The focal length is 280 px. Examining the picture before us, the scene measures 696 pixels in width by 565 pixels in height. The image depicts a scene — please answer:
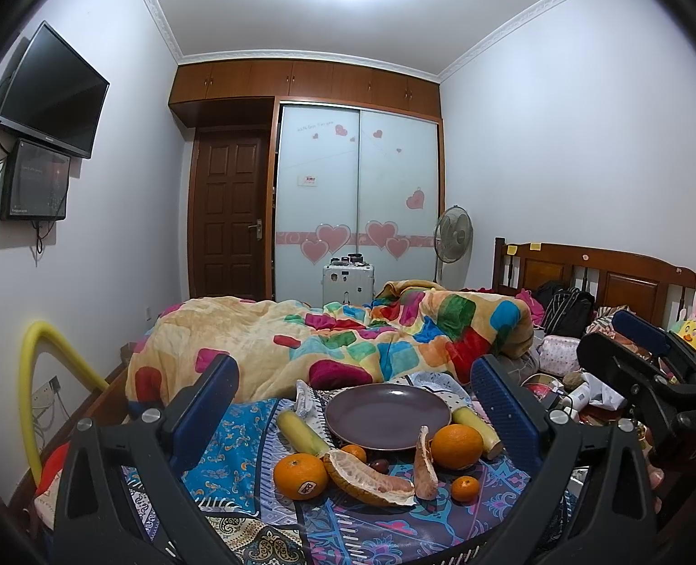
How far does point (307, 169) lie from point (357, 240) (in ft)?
2.37

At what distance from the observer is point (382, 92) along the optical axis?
2.09m

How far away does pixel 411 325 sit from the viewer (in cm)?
104.0

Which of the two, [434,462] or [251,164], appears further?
[251,164]

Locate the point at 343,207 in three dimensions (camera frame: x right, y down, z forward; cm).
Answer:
(-3.9, -61.9, 223.7)

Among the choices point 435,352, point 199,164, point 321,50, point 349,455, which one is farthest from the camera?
point 199,164

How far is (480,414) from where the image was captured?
1.330 feet

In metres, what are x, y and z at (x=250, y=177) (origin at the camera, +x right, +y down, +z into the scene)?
(-0.986, -1.050, 2.549)

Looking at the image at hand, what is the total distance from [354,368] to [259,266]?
7.429 feet

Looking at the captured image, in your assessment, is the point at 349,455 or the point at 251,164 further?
the point at 251,164

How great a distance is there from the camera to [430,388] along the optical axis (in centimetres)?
49.9

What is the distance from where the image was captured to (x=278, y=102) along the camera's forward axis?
1.92 meters

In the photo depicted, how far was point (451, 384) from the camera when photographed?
1.940 ft

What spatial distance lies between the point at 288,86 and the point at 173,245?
5.958ft

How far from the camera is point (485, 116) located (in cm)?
165.3

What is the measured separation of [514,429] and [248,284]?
2.84m

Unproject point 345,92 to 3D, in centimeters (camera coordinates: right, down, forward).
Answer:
(-3.4, -164.8, 202.3)

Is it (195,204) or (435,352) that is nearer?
(435,352)

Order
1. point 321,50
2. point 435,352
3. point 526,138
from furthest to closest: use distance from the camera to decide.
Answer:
1. point 321,50
2. point 526,138
3. point 435,352

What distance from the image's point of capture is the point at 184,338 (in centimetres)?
70.6

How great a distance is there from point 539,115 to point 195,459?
194.1cm

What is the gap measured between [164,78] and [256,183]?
1.46 meters

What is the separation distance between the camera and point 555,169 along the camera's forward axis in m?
1.15
